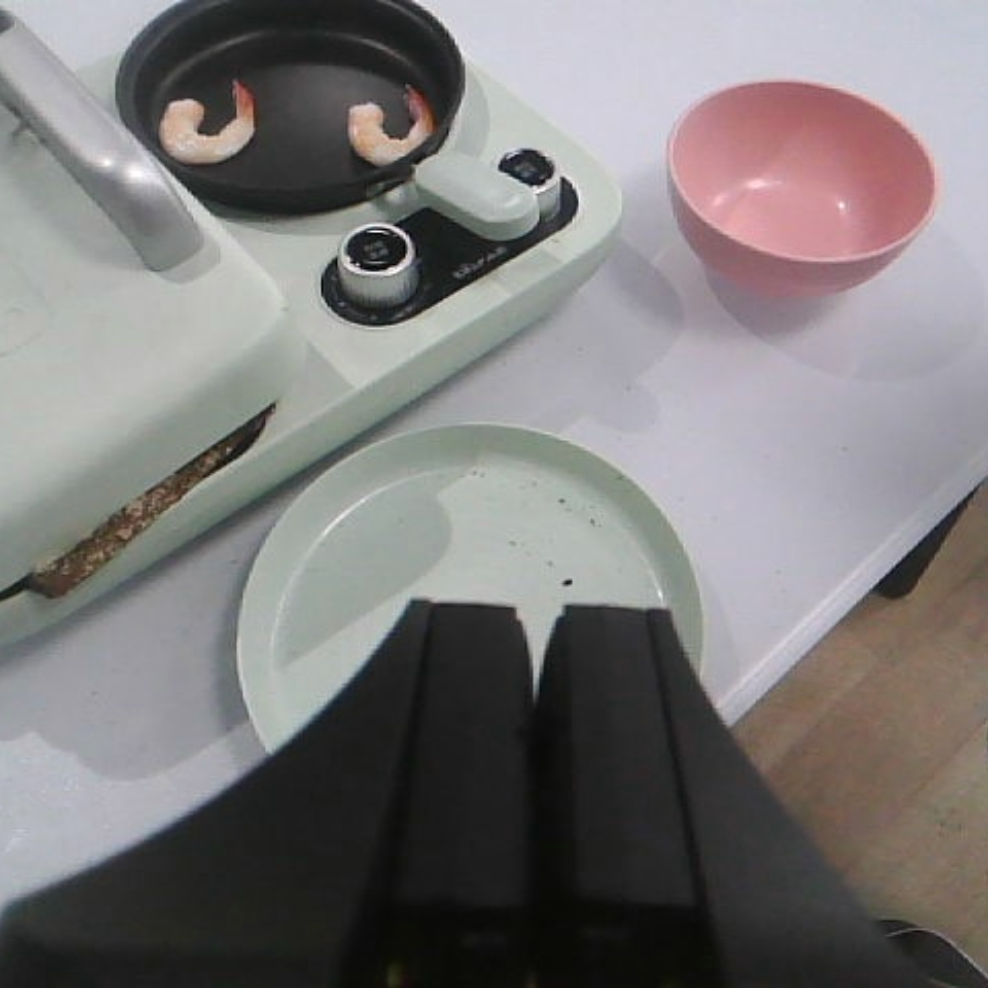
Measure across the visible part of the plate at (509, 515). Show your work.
Physical size ≈ 18.0 cm
Edges: (241, 611), (669, 526)
Size in pixels = √((669 − 241)² + (611 − 526)²) = 436 px
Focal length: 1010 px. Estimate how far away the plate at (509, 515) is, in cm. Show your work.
Depth = focal length × physical size ÷ size in pixels = 1010 × 18.0 ÷ 436 = 41.7 cm
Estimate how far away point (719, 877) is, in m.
0.07
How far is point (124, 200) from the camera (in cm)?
35.2
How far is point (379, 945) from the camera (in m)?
0.07
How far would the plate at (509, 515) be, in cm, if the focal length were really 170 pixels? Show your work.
Depth = focal length × physical size ÷ size in pixels = 170 × 18.0 ÷ 436 = 7.0 cm
